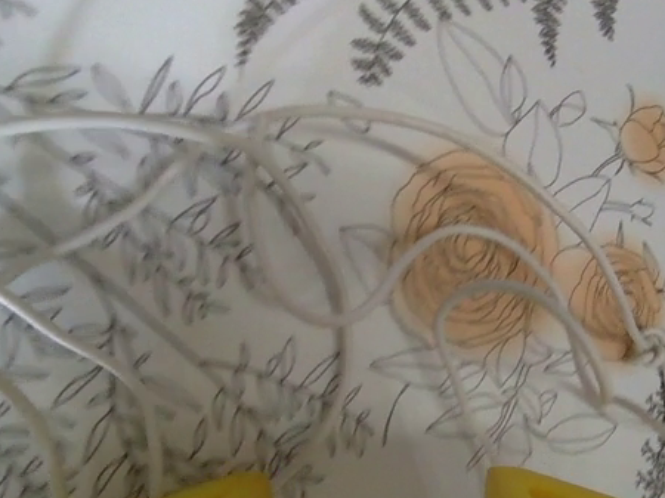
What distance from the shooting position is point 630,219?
0.425ft

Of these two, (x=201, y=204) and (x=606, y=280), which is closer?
(x=201, y=204)

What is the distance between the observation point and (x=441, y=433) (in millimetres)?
107

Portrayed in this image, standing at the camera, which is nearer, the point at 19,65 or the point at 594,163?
the point at 19,65

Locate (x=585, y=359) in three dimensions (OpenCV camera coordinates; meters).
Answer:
(0.056, 0.024, 0.122)

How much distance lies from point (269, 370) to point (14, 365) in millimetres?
37

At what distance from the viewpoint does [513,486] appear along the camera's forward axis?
0.255 ft

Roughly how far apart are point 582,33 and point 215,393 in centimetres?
10.8

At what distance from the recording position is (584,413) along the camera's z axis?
0.398 feet

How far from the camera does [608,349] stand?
4.91 inches

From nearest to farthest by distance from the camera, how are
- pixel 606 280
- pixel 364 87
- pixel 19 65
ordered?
1. pixel 19 65
2. pixel 364 87
3. pixel 606 280

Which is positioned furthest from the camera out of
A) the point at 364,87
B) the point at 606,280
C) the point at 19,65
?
the point at 606,280

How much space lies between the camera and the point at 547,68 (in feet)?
0.401

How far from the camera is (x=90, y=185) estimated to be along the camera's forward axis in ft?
0.284

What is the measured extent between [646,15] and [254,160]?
0.340 feet

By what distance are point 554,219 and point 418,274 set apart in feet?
0.118

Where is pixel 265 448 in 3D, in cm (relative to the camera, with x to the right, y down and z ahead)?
(-1.1, 3.3, 9.4)

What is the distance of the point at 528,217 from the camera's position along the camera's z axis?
0.387 ft

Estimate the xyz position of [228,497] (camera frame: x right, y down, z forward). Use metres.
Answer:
(-0.015, 0.035, 0.079)

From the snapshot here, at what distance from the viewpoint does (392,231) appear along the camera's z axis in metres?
0.106

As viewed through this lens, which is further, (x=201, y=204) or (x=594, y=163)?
(x=594, y=163)

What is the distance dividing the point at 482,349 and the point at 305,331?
0.038m

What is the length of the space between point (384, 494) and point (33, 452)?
0.190 feet
